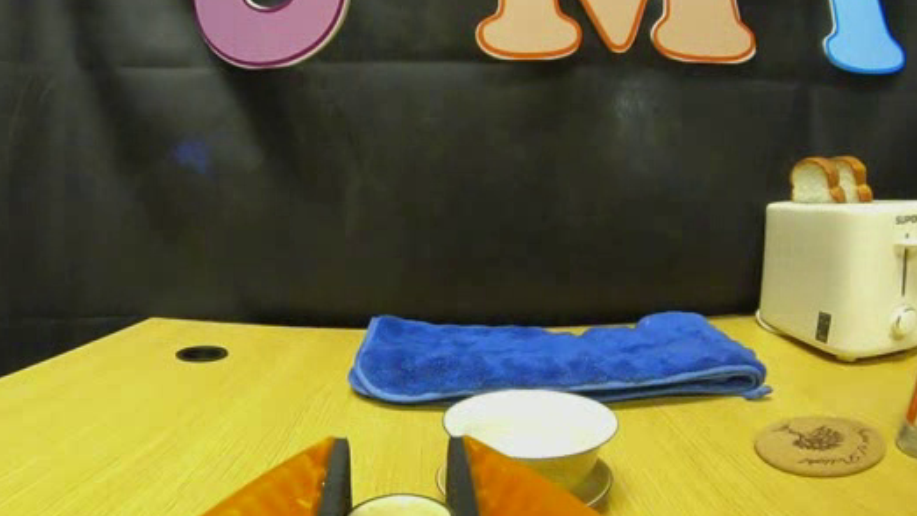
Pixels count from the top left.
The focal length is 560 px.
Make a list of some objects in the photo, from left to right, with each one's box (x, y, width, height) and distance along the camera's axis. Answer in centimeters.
- blue towel: [349, 312, 419, 92]; 42.7 cm
- white bowl: [444, 390, 173, 100]; 24.3 cm
- round wooden coaster: [754, 416, 131, 61]; 24.1 cm
- bread slice: [791, 156, 54, 48]; 45.6 cm

